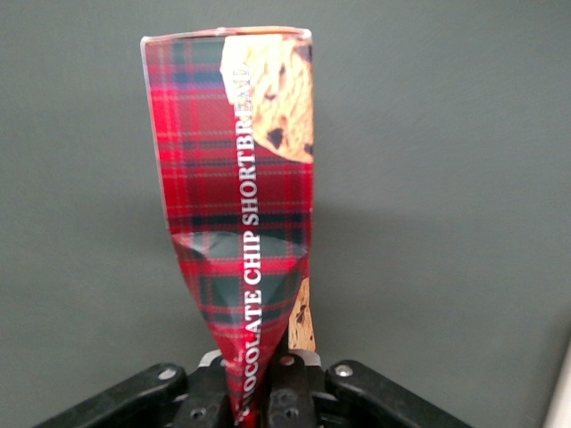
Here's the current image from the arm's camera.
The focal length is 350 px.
(1) Is the box at <236, 187> located more distant from the camera compared to the point at <344, 167>?
Solution: No.
(2) what depth is the point at <132, 250> at
In centimetres, please.
Solution: Around 19.5 cm.
(3) Which one is farther, camera-wise: the point at <385, 324> or the point at <112, 30>?
Solution: The point at <385, 324>, by depth.
(4) Checking: how far is the point at <509, 285> from my camera right now (centimetres)?
Solution: That's 21.0 cm.
(5) how about the point at <501, 234>, is it farther than 9 cm from the camera
Solution: Yes.
(6) Tell me how far into the scene the point at <388, 144> sits, measured from the camera. In centimetres, please.
Solution: Approximately 19.1 cm.
